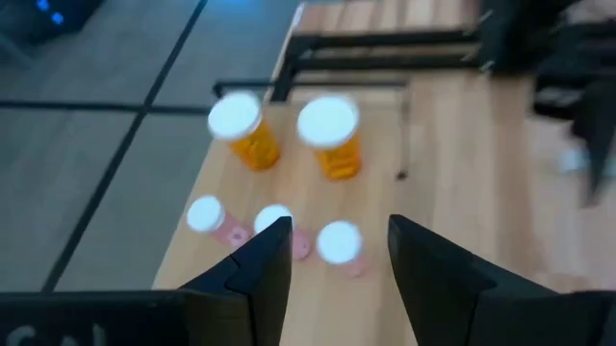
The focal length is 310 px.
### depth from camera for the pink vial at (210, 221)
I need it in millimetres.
Estimated at 221 mm.

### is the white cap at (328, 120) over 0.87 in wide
Yes

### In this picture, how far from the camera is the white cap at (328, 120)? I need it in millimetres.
231 mm, roughly.

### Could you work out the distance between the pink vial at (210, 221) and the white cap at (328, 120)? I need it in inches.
4.4 in

